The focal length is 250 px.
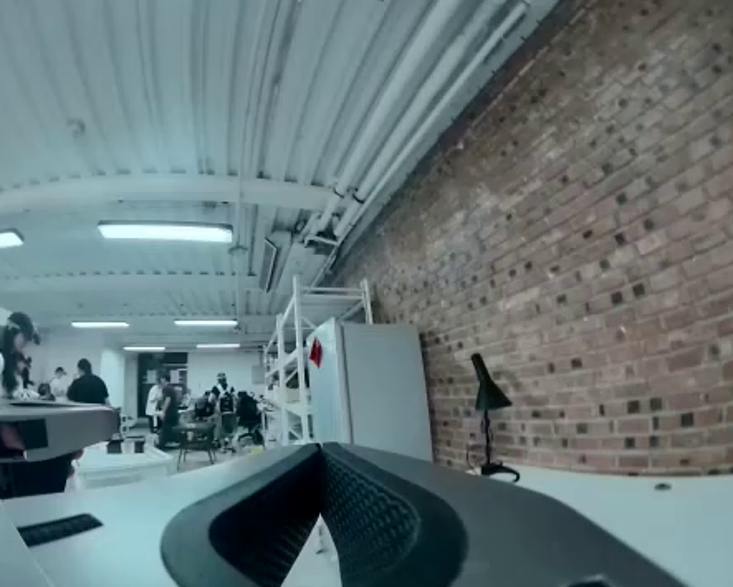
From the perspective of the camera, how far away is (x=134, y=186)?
1.394 metres

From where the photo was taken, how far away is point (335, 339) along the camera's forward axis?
47.51 inches

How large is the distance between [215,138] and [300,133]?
0.612 metres

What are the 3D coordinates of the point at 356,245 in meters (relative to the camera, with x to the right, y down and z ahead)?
(-0.092, -0.468, 2.424)

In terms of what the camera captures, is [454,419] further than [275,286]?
No

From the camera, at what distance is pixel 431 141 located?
1.495 m

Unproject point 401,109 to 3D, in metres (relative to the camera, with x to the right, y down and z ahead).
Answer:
(0.244, -1.139, 1.399)

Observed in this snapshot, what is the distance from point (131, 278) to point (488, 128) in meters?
4.215

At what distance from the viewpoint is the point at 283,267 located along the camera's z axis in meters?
2.813

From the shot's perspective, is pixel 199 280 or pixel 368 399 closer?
pixel 368 399

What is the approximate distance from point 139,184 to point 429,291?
7.533ft

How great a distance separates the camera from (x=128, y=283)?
263.8 cm

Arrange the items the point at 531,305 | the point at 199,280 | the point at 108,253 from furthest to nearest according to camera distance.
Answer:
the point at 199,280
the point at 108,253
the point at 531,305

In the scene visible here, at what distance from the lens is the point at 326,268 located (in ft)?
9.082

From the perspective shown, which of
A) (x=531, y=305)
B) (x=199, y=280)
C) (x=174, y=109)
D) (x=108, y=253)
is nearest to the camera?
(x=531, y=305)

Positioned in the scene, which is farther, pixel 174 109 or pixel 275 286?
pixel 275 286

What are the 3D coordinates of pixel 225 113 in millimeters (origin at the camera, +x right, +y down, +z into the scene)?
(-878, -1231, 1318)

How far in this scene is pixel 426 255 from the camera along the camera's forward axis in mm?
1555

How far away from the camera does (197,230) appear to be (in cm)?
173.8

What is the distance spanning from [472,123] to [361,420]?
1.663m

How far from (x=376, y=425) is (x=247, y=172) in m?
2.044

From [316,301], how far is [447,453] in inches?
55.05

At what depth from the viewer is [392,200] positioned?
1903 mm
